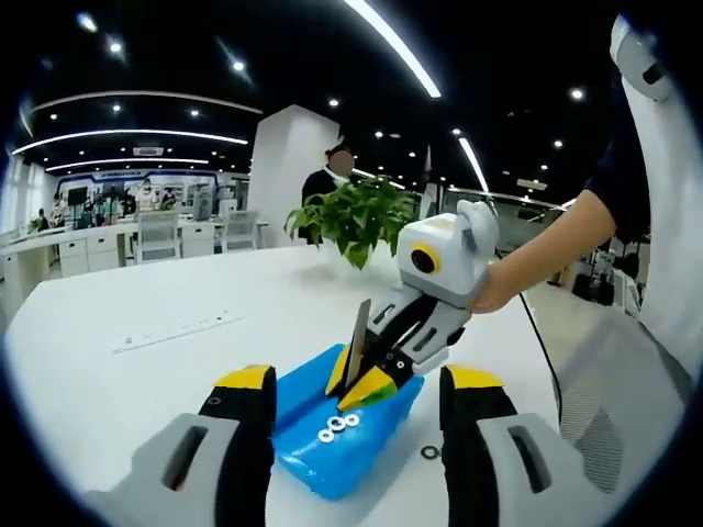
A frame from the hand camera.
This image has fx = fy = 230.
Q: Compute the depth of the spot at x=468, y=213 in camera coordinates. Tell me briefly.
A: Depth: 0.17 m.
Q: What depth does the camera see the spot at x=475, y=176 at? Tell me briefly.
A: 4.81 m, roughly.
Q: Of the spot at x=279, y=242 and the spot at x=186, y=411, which lies nearer to the camera? Tell me briefly.
A: The spot at x=186, y=411, it seems.
Q: What's the z-distance of the spot at x=424, y=411 from the camera? Tell me briefly.
A: I'd say 0.23 m.
Q: Compute the depth of the spot at x=248, y=94 in camera coordinates. Tell me briefly.
A: About 2.63 m.
Q: Estimate how far from the lens the spot at x=191, y=227 is. Tell me briefly.
A: Around 2.00 m.
